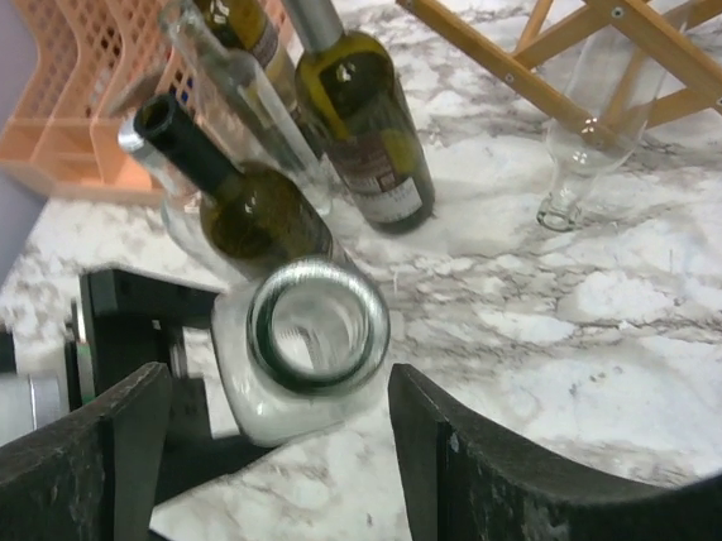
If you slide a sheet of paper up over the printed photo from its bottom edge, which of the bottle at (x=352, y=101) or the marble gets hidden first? the marble
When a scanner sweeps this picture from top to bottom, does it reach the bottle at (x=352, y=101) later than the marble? no
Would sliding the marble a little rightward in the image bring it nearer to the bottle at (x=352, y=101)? no
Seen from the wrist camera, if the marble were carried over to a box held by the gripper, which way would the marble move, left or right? left
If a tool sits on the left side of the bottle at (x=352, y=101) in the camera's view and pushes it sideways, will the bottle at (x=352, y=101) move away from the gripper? yes
